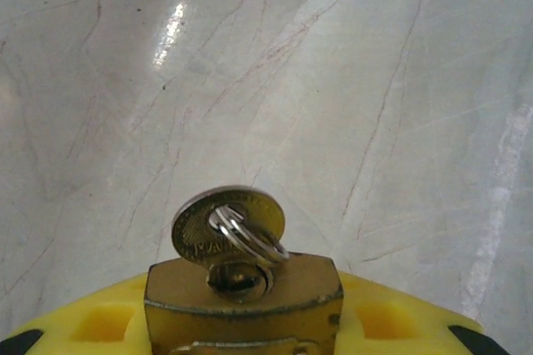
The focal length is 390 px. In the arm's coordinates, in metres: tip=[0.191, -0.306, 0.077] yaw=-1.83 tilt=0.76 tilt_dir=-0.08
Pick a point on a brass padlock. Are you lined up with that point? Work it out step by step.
Brass padlock: at (244, 324)
Going straight down, the gripper lands at: (243, 289)
Gap right in the image ≈ 0.006 m
Gap up in the image ≈ -0.003 m
Image right, in the arm's axes = (cos(yaw), sin(yaw)) = (cos(-1.83), sin(-1.83)) = (-0.256, -0.967)
Image up, in the arm's axes = (-sin(yaw), cos(yaw)) = (0.967, -0.256)
Move = gap right · image right + gap up · image up = 0.006 · (-0.256, -0.967) + (-0.003) · (0.967, -0.256) = (-0.004, -0.005) m
New position = tip + move = (0.191, -0.306) + (-0.004, -0.005) = (0.187, -0.311) m
Distance to move = √((-0.004)² + (-0.005)²) = 0.006 m
Lined up (within 0.02 m)? 0.006 < 0.02, so yes
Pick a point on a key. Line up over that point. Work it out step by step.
Key: at (199, 226)
Going straight down, the gripper lands at: (243, 289)
Gap right in the image ≈ -0.001 m
Gap up in the image ≈ 0.012 m
Image right, in the arm's axes = (cos(yaw), sin(yaw)) = (cos(-1.83), sin(-1.83)) = (-0.256, -0.967)
Image up, in the arm's axes = (-sin(yaw), cos(yaw)) = (0.967, -0.256)
Move = gap right · image right + gap up · image up = -0.001 · (-0.256, -0.967) + 0.012 · (0.967, -0.256) = (0.012, -0.002) m
New position = tip + move = (0.191, -0.306) + (0.012, -0.002) = (0.203, -0.308) m
Distance to move = √(0.012² + (-0.002)²) = 0.012 m
Lined up to begin with (within 0.02 m)? 0.012 < 0.02, so yes
